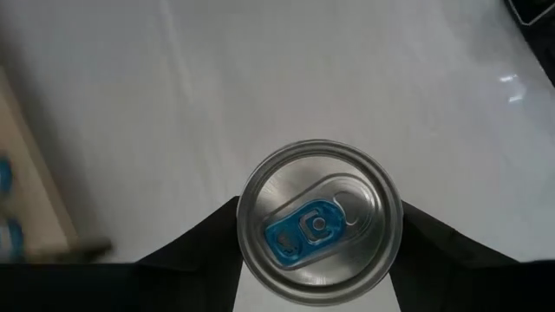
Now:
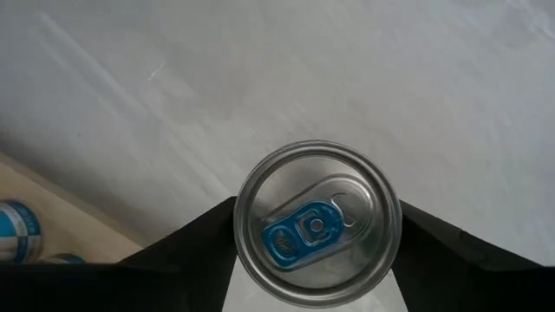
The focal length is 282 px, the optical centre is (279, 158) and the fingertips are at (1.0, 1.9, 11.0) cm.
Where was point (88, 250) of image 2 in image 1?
[30, 220]
